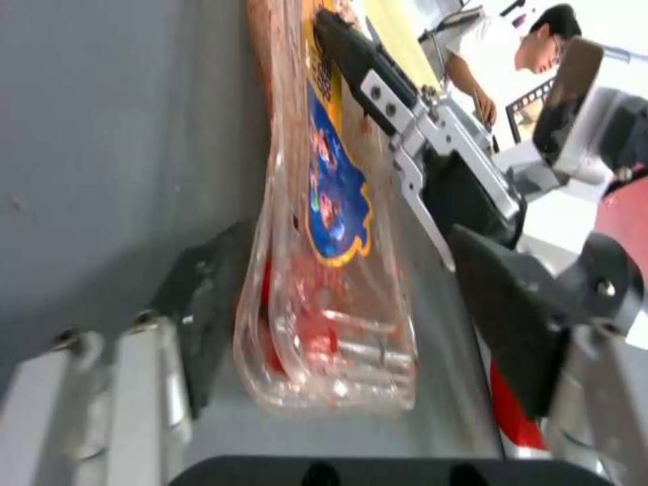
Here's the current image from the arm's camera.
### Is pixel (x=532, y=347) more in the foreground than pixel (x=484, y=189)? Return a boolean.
True

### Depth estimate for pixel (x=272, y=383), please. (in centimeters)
Around 11.2 centimeters.

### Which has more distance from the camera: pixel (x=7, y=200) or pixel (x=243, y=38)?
Pixel (x=243, y=38).

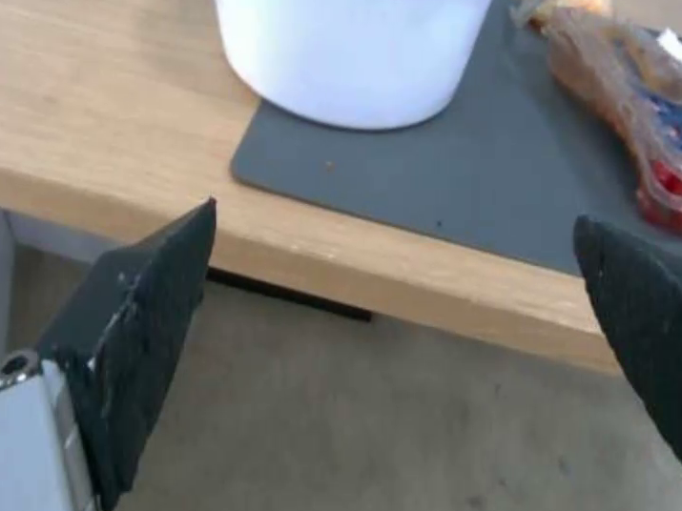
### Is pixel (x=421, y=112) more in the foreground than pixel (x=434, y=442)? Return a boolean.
True

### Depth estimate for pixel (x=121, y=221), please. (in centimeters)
Around 27.4 centimeters.

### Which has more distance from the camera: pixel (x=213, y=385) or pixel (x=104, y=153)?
Pixel (x=213, y=385).

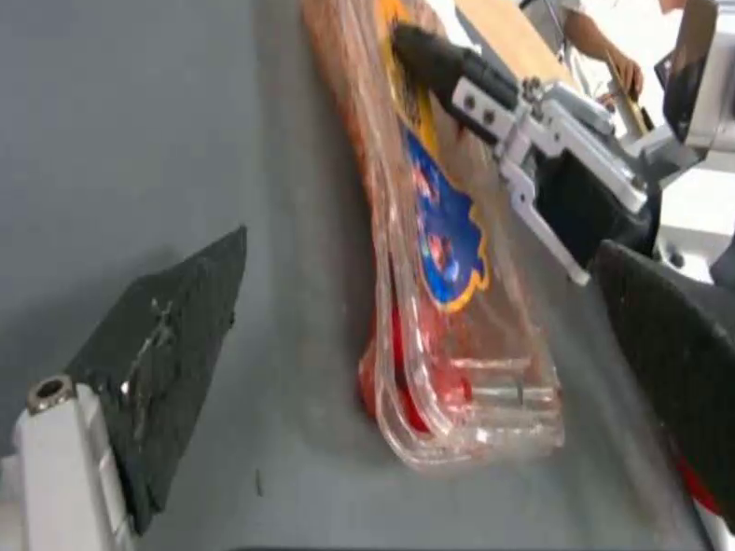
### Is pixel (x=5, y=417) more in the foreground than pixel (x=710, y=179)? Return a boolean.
True

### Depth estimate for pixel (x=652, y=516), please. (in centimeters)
Around 27.3 centimeters.

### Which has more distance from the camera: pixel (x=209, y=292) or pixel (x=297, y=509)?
Pixel (x=297, y=509).

